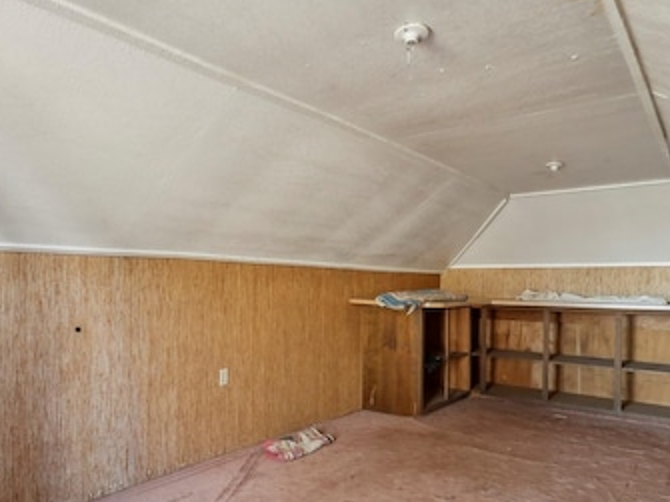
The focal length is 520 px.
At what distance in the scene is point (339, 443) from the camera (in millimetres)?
3596

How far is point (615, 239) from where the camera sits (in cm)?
478

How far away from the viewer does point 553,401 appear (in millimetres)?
4946

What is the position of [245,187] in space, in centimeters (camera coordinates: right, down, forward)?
(-49, -33, 275)

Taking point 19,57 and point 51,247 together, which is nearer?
point 19,57

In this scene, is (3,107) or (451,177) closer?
(3,107)

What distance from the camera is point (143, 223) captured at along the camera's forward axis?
2542 millimetres

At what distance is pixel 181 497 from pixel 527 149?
2.76 meters

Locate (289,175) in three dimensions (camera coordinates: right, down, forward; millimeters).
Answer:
(-270, -402, 2860)

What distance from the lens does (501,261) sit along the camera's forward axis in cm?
547

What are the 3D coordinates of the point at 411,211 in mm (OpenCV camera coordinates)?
(538, -286, 4080)

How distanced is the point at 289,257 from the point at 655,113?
2201 mm

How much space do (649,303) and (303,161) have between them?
329 cm

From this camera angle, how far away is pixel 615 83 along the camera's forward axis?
7.59 feet

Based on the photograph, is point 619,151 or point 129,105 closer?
point 129,105

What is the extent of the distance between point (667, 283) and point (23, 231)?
4957 millimetres

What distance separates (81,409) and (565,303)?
4055 mm

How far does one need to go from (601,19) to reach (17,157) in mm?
2038

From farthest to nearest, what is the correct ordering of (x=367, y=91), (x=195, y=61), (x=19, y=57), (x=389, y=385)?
1. (x=389, y=385)
2. (x=367, y=91)
3. (x=195, y=61)
4. (x=19, y=57)

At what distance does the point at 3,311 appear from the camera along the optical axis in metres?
2.14

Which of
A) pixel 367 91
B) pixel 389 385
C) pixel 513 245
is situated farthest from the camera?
pixel 513 245

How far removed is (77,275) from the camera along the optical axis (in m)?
2.45

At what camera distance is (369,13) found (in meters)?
1.67
